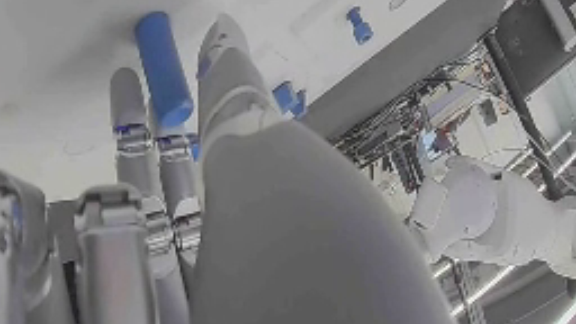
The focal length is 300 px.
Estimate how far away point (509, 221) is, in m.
0.32
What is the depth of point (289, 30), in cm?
19.9
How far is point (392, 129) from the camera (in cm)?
74.8
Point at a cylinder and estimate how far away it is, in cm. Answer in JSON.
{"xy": [172, 104], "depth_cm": 11.5}
